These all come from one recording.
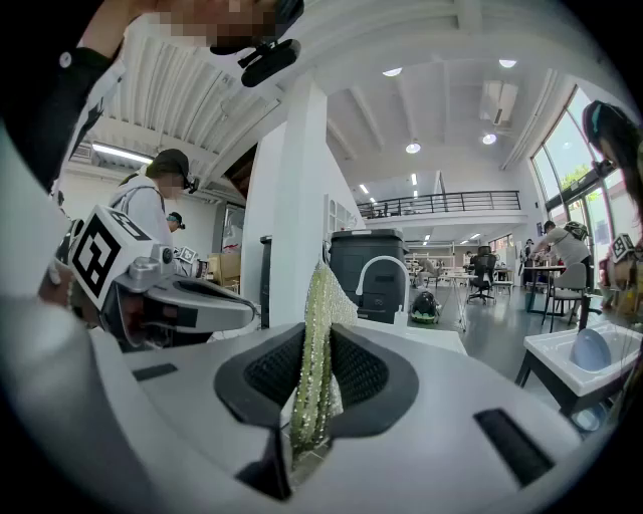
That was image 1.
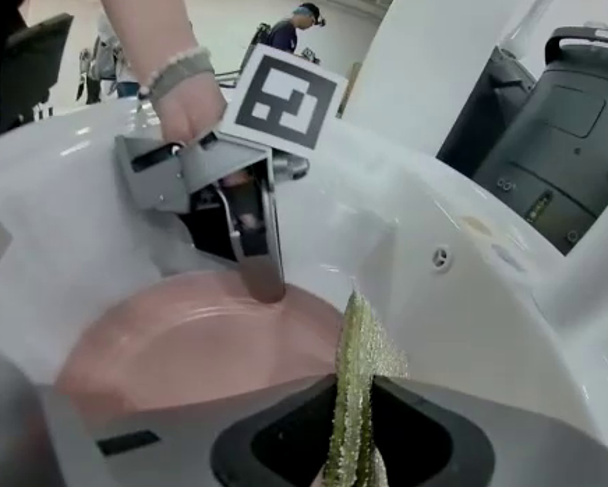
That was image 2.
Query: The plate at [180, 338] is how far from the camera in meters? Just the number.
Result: 0.15
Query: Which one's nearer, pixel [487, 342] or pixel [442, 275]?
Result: pixel [487, 342]
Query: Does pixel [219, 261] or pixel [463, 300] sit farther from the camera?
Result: pixel [219, 261]
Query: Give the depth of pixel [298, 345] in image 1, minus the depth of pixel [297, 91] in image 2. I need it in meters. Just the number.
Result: -0.04
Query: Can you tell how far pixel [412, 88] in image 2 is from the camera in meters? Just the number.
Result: 0.39
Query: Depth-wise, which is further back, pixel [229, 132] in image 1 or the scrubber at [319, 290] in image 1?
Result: pixel [229, 132] in image 1
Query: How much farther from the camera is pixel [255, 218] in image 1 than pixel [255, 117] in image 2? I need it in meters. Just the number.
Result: 1.38
